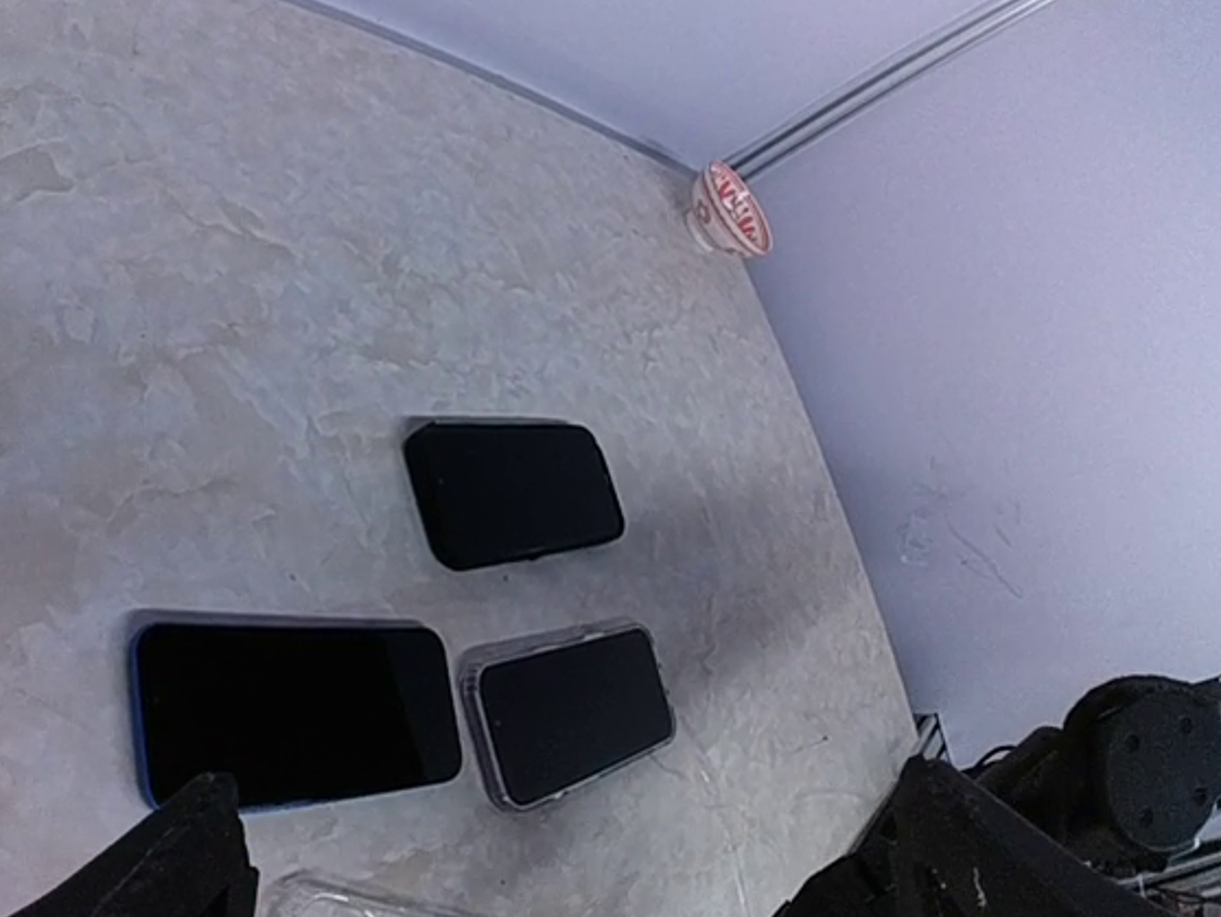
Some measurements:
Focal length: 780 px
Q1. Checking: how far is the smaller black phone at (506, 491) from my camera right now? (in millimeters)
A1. 413 mm.

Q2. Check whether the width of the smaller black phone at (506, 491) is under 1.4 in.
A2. Nope.

